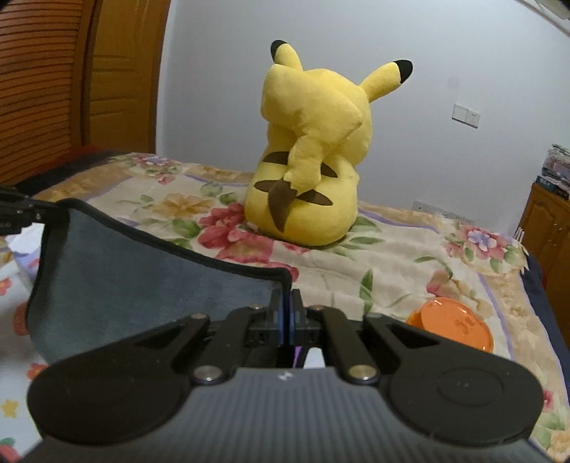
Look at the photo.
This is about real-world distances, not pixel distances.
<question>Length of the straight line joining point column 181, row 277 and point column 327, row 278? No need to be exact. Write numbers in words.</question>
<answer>Thirty-one centimetres</answer>
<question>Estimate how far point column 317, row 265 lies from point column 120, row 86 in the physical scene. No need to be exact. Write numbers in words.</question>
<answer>One hundred sixty-one centimetres</answer>
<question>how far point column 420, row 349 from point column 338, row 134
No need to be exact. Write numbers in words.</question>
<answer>Forty-one centimetres</answer>
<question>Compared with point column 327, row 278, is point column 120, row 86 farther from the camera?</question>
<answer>Yes</answer>
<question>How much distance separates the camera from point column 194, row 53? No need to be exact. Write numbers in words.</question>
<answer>One hundred thirty-six centimetres</answer>
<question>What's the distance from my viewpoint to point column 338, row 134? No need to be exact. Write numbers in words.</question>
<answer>Forty-two centimetres</answer>
